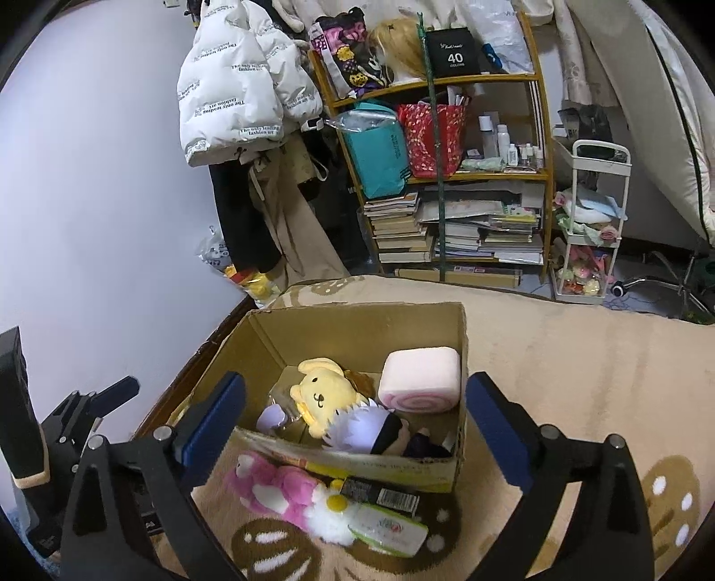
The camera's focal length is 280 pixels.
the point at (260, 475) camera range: 0.208 m
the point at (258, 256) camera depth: 0.979 m
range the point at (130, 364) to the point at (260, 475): 0.994 m
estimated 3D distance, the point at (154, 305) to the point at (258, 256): 0.482 m
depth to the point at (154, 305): 0.882 m
